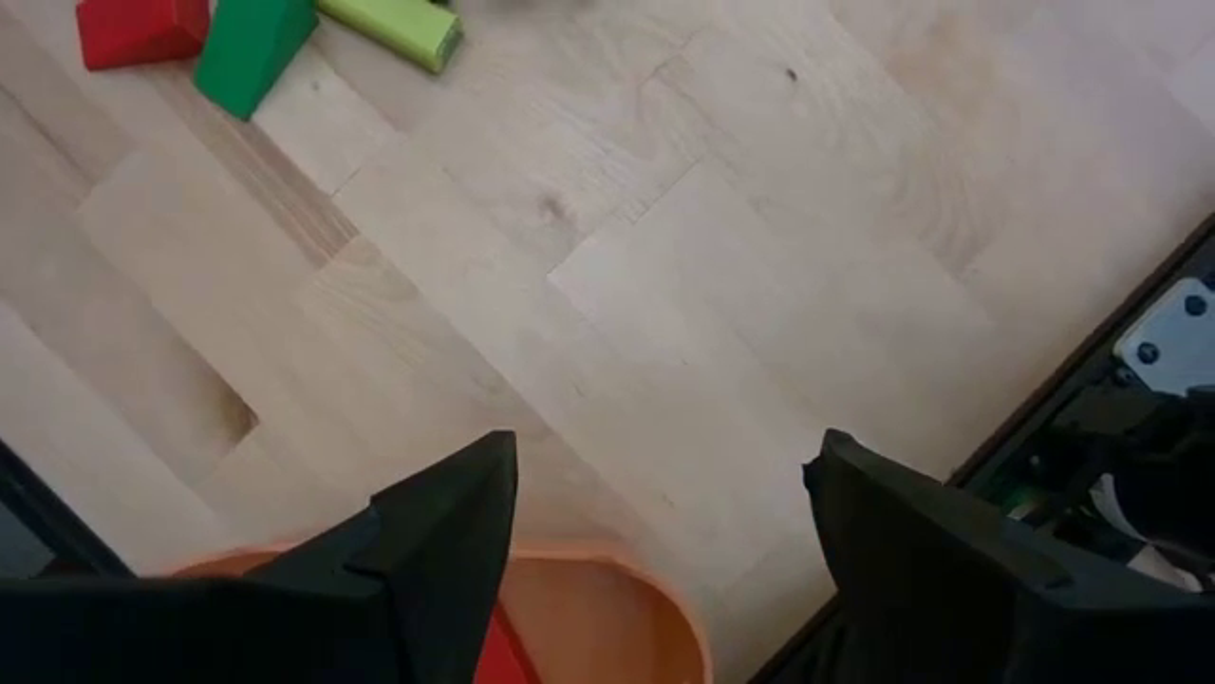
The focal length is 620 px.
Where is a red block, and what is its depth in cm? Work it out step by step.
Pixel: (137, 31)
Opposite edges: (80, 35), (205, 35)
Apparent size = 205 - 80 = 125 px
Physical size ≈ 5.9 cm
Distance = focal length * physical size / apparent size = 620 * 5.9 / 125 = 29.3 cm
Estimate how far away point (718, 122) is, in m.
0.293
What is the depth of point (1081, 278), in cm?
29.6
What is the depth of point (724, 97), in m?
0.293
